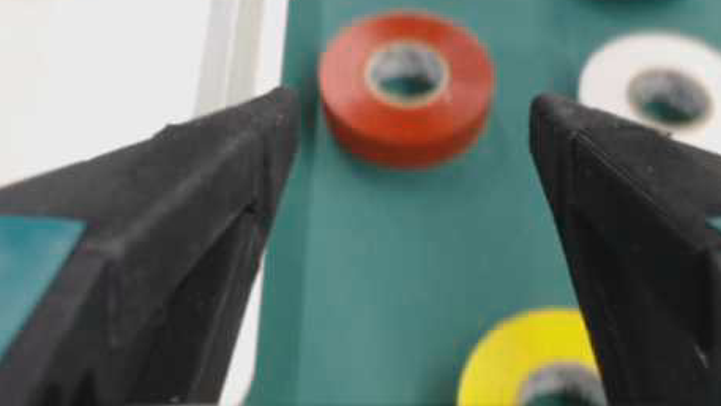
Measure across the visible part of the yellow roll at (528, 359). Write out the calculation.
Real span ≈ 3.0 cm
Edges: (526, 311), (531, 399)
Span in pixels = √((531 − 526)² + (399 − 311)²) = 88 px
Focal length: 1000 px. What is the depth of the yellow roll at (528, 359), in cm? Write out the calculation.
Distance from the camera = focal length × real span ÷ span in pixels = 1000 × 3.0 ÷ 88 = 34.1 cm
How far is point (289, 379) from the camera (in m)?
0.354
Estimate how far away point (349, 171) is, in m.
0.416
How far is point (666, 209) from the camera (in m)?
0.103
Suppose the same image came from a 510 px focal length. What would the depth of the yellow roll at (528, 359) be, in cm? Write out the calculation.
Distance from the camera = focal length × real span ÷ span in pixels = 510 × 3.0 ÷ 88 = 17.4 cm
